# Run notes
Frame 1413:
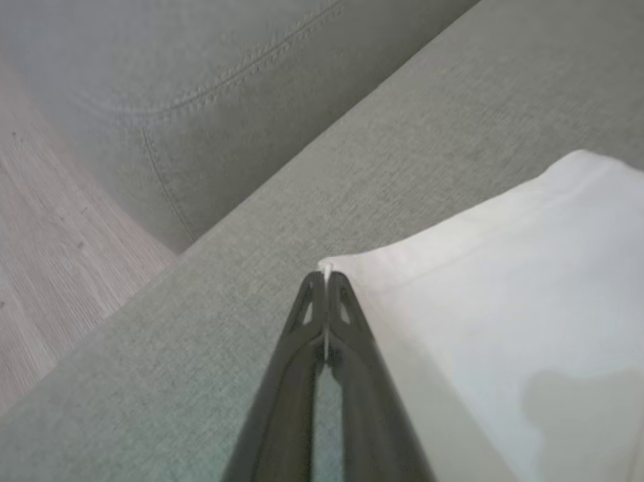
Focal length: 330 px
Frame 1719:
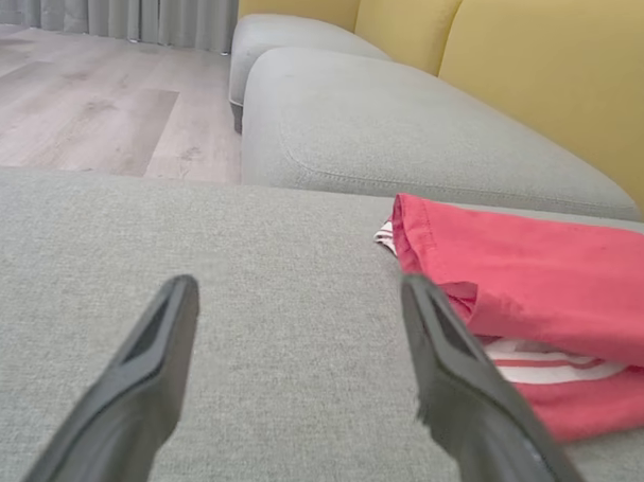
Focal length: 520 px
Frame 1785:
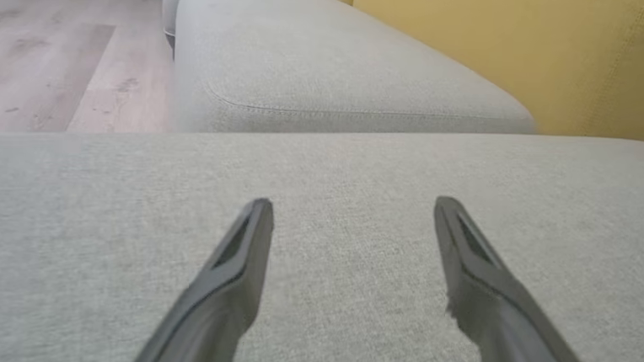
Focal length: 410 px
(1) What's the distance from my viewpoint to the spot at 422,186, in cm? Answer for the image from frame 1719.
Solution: 68.0 cm.
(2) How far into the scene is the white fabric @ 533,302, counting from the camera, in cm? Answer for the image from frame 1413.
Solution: 11.7 cm.
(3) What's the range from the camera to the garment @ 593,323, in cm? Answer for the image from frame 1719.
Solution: 25.0 cm.
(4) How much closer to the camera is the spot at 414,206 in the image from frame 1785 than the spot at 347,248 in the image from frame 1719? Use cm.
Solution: 11.2 cm.
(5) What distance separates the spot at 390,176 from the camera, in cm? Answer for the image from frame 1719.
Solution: 67.2 cm.
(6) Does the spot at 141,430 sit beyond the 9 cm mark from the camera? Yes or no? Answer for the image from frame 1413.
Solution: Yes.
